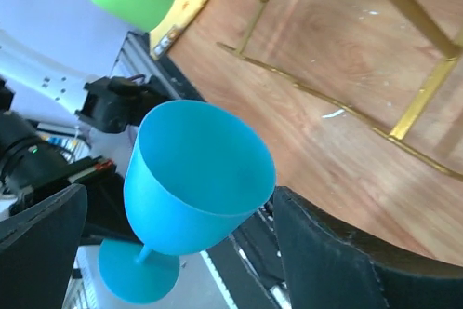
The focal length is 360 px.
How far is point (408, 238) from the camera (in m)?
0.308
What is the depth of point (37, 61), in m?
0.553
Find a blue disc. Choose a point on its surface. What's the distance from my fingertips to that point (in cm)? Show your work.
Where the fingertips would meet: pixel (178, 194), depth ≈ 14.9 cm
Blue disc: pixel (139, 283), depth ≈ 30.9 cm
Ahead = object depth - fingertip depth = 30.9 - 14.9 = 16.0 cm
Right of the fingertips ≈ -4.0 cm
Down from the fingertips ≈ 9.8 cm
Total distance = √(ahead² + right² + down²) = √(16.0² + (-4.0)² + 9.8²) = 19.2 cm
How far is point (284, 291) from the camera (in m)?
0.398
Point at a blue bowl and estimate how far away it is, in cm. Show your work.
Position in the image: (202, 171)
Edges: (132, 226), (244, 122)
Size in the image = √((244 - 132)² + (226 - 122)²) = 153 px
Physical size ≈ 9.7 cm
Distance = focal length × physical size / size in the image = 360 × 9.7 / 153 = 22.8 cm
